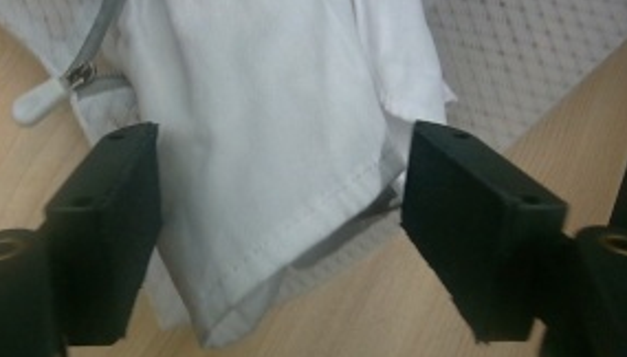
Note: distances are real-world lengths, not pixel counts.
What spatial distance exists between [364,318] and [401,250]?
3.3 cm

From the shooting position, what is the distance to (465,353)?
0.662ft

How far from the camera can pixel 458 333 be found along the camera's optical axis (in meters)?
0.20

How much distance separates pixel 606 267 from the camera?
0.226 feet

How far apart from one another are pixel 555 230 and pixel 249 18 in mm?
68

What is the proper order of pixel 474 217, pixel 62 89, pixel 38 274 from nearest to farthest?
pixel 38 274
pixel 474 217
pixel 62 89

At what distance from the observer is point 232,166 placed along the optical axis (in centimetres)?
9.5

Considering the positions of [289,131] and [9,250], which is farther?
[289,131]

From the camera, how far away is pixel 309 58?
0.10 meters

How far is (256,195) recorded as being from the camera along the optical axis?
9.4 cm

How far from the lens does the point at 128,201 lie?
0.08 meters

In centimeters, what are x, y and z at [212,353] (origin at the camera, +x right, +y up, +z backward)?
(-3.9, -6.6, -17.8)

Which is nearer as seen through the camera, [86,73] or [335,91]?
[335,91]

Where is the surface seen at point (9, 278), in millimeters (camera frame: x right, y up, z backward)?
(-41, -14, -60)

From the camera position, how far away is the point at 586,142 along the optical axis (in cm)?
24.8

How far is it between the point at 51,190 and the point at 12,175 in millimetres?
17

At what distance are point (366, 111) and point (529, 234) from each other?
0.04m

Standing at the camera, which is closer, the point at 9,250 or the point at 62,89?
the point at 9,250

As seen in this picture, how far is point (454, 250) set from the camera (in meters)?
0.09

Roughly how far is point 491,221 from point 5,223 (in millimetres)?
176

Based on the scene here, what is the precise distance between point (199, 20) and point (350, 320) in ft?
0.45

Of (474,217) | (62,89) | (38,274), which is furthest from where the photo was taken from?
(62,89)

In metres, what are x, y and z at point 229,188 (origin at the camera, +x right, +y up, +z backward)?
(-0.017, -0.002, -0.095)
